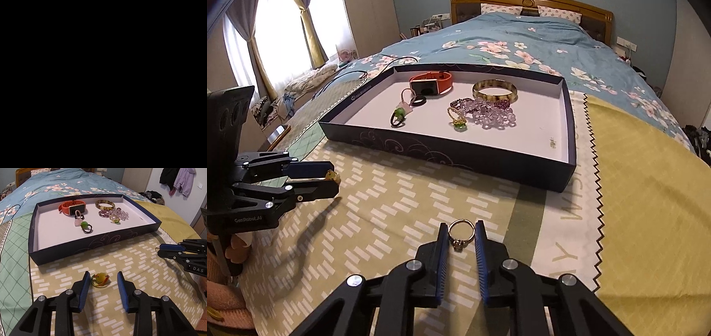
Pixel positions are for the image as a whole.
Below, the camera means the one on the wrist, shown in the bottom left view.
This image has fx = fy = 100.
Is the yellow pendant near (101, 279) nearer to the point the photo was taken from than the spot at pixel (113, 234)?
Yes.
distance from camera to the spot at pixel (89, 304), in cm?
Approximately 10.4cm.
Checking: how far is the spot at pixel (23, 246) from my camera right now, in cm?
Approximately 13.6cm.
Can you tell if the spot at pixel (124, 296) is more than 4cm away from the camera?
Yes.
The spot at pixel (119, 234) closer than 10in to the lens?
Yes.
